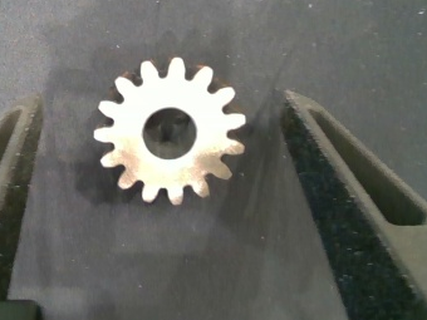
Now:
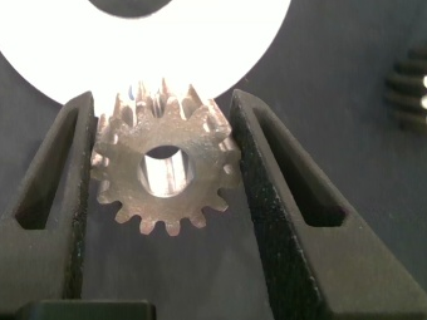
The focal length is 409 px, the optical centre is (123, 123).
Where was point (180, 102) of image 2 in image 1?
moved
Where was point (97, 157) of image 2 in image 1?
moved
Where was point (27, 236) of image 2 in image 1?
on the gripper
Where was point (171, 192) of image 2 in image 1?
moved
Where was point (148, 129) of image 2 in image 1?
moved
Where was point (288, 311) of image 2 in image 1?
on the gripper
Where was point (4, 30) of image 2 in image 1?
out of view
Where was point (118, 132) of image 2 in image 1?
moved
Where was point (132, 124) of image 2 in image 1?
moved
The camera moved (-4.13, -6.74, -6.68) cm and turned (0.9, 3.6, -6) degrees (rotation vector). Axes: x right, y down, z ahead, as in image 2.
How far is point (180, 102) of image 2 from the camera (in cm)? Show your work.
In image 1: it moved, so can't triangulate
Estimated depth ≈ 10.8 cm
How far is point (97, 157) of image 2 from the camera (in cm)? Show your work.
In image 1: it moved, so can't triangulate
Estimated depth ≈ 11.0 cm
